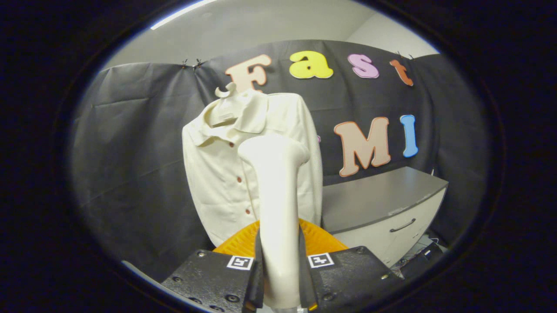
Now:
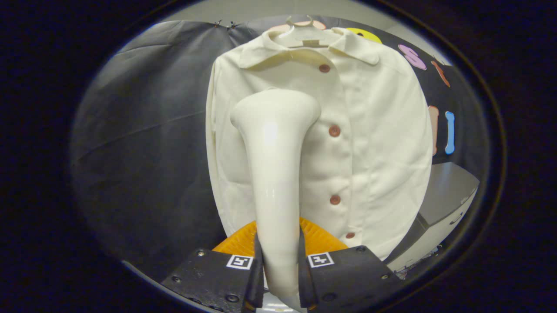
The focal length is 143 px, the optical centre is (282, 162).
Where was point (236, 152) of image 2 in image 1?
[202, 190]
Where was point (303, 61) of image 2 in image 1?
[221, 139]
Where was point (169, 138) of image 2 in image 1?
[166, 177]
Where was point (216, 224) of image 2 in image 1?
[202, 231]
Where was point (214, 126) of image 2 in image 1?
[190, 176]
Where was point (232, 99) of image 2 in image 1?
[195, 163]
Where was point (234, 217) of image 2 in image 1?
[210, 225]
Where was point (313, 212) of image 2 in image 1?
[240, 219]
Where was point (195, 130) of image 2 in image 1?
[181, 171]
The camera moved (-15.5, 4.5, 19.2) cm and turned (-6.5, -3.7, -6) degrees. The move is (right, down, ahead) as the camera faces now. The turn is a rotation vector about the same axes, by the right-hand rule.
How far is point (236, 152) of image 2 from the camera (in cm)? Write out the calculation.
Same point in image 1: (202, 190)
Lens distortion: too large to triangulate
Depth by eye ≈ 20.1 cm
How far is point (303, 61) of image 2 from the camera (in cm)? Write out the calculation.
Same point in image 1: (221, 139)
Lens distortion: too large to triangulate
Depth by eye ≈ 15.2 cm
